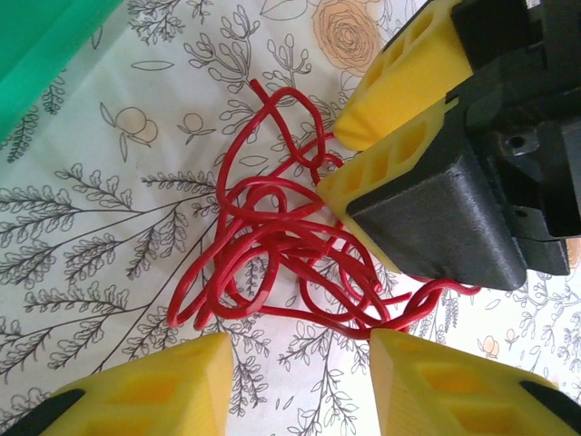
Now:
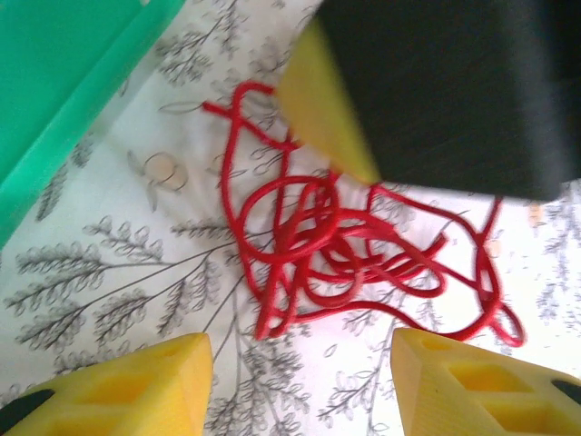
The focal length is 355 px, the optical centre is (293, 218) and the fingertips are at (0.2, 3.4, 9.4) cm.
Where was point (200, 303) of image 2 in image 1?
[168, 250]
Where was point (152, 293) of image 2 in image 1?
[122, 238]
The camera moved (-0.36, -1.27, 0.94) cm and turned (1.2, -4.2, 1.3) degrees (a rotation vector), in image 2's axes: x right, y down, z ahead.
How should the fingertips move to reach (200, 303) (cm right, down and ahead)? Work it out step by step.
Same point in image 1: (168, 250)
Lens distortion: small
Corrected for the turn = (168, 250) rotated by (-1.2, 4.2, -1.3) degrees = (197, 259)
Parallax in y = 259 − 303 = -44 px
Pixels from centre = 259 − 218 = 41 px
Depth = (focal length × move down − pixels from centre × move ahead) / parallax = (355 × (-1.27) − 41 × 0.94) / (-44) = (-450.85 − 38.54) / (-44) = -489.39 / (-44) = 11.1 cm
Right of the camera = (x − centre x) × depth / focal length = (200 − 293) × 11.1 / 355 = -2.9 cm
Down from the camera = (y − centre y) × depth / focal length = (303 − 218) × 11.1 / 355 = 2.7 cm
From the fingertips = (right, down, depth) − fingertips = (-2.9, 2.7, 11.1) − (0.2, 3.4, 9.4) = (-3.1, -0.7, 1.7) cm
Between the fingers? no
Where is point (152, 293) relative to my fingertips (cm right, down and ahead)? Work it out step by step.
Same point in image 1: (122, 238)
Lens distortion: small
Corrected for the turn = (122, 238) rotated by (-1.2, 4.2, -1.3) degrees = (153, 248)
Parallax in y = 248 − 293 = -45 px
Pixels from centre = 248 − 218 = 30 px
Depth = (focal length × move down − pixels from centre × move ahead) / parallax = (355 × (-1.27) − 30 × 0.94) / (-45) = (-450.85 − 28.2) / (-45) = -479.05 / (-45) = 10.6 cm
Right of the camera = (x − centre x) × depth / focal length = (152 − 293) × 10.6 / 355 = -4.2 cm
Down from the camera = (y − centre y) × depth / focal length = (293 − 218) × 10.6 / 355 = 2.2 cm
From the fingertips = (right, down, depth) − fingertips = (-4.2, 2.2, 10.6) − (0.2, 3.4, 9.4) = (-4.4, -1.2, 1.2) cm
Between the fingers? no
